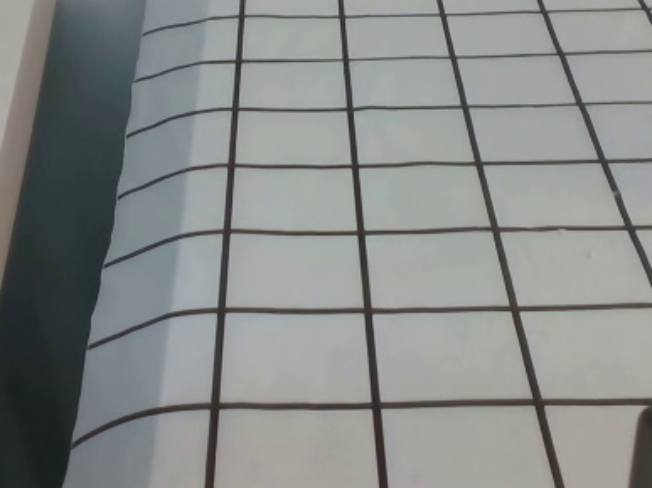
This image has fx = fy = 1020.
Q: I'd like to know which is nearer the camera: the spot at pixel [49, 201] or the spot at pixel [583, 313].
A: the spot at pixel [583, 313]
Q: Checking: how far is the spot at pixel [7, 2] from the spot at pixel [295, 369]?
A: 11.0 inches
Q: how far away is the spot at pixel [224, 286] from the camera in this shot
A: 15.4 inches
Q: Estimate how far from the lens the spot at pixel [272, 26] is.
A: 20.7 inches
Q: Compute the depth of the spot at pixel [36, 196] in camera coordinates.
A: 25.6 inches
Q: Check whether the distance from the camera to the spot at pixel [295, 369] exceeds 8 inches. (Y/N)
A: Y
